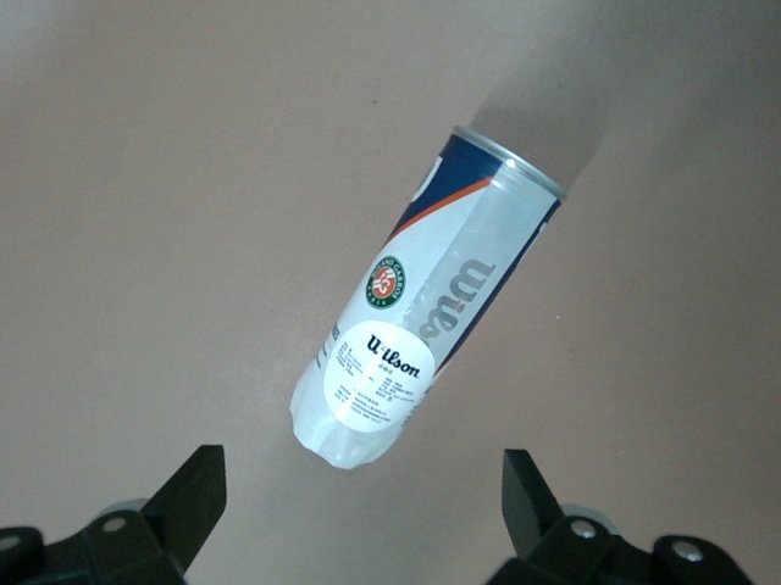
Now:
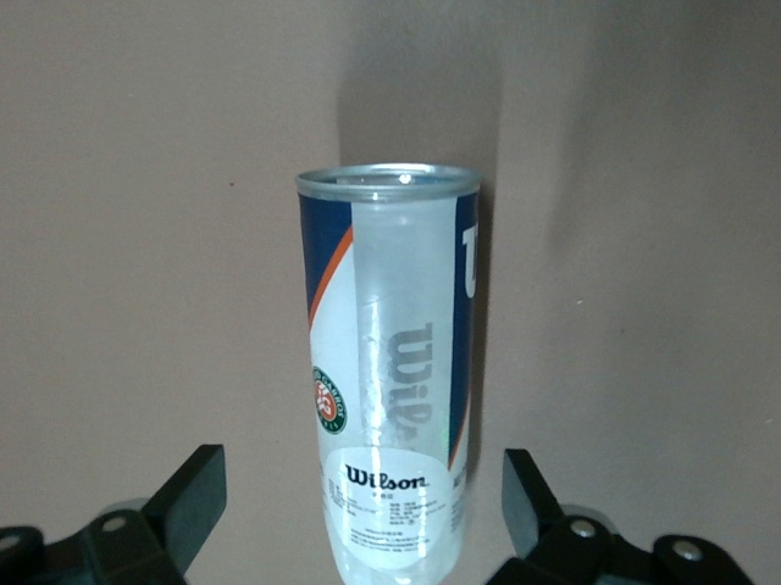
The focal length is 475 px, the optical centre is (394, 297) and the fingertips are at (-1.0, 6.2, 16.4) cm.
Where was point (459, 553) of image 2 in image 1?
[392, 444]
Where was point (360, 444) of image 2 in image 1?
[395, 323]
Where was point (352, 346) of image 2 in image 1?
[438, 252]
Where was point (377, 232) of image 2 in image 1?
[505, 188]
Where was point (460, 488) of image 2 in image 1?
[425, 397]
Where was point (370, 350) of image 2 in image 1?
[449, 261]
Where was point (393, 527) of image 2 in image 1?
[376, 396]
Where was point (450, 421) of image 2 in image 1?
[458, 340]
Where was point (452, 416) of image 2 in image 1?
[460, 337]
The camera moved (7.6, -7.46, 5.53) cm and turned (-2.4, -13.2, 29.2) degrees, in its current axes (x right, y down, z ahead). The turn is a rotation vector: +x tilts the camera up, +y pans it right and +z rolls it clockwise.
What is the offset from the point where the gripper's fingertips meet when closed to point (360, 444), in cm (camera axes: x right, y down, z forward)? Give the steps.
In image 1: (395, 323)
Lens distortion: small
Without the rotation = (395, 323) rotated by (2.4, 13.2, -29.2) degrees = (510, 272)
Disparity in y = 272 - 444 = -172 px
Pixels from centre = 272 - 297 = -25 px
Depth = (focal length * move down - pixels from centre * move ahead) / disparity = (475 * (-7.46) - (-25) * 5.53) / (-172) = (-3543.5 - (-138.25)) / (-172) = -3405.25 / (-172) = 19.8 cm
Right of the camera = (x - centre x) * depth / focal length = (360 - 394) * 19.8 / 475 = -1.4 cm
Down from the camera = (y - centre y) * depth / focal length = (444 - 297) * 19.8 / 475 = 6.1 cm
Offset = (right, down, depth) - fingertips = (-1.4, 6.1, 19.8) - (-1.0, 6.2, 16.4) = (-0.4, -0.1, 3.4) cm
Between the fingers? no
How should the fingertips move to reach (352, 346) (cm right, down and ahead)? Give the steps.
In image 1: (438, 252)
Lens distortion: small
Without the rotation = (438, 252) rotated by (2.4, 13.2, -29.2) degrees = (514, 185)
Disparity in x = 514 - 352 = 162 px
Pixels from centre = 514 - 394 = 120 px
Depth = (focal length * move right - pixels from centre * move ahead) / disparity = (475 * 7.6 - 120 * 5.53) / 162 = (3610 - 663.6) / 162 = 2946.4 / 162 = 18.2 cm
Right of the camera = (x - centre x) * depth / focal length = (352 - 394) * 18.2 / 475 = -1.6 cm
Down from the camera = (y - centre y) * depth / focal length = (346 - 297) * 18.2 / 475 = 1.9 cm
Offset = (right, down, depth) - fingertips = (-1.6, 1.9, 18.2) - (-1.0, 6.2, 16.4) = (-0.6, -4.3, 1.8) cm
Between the fingers? no
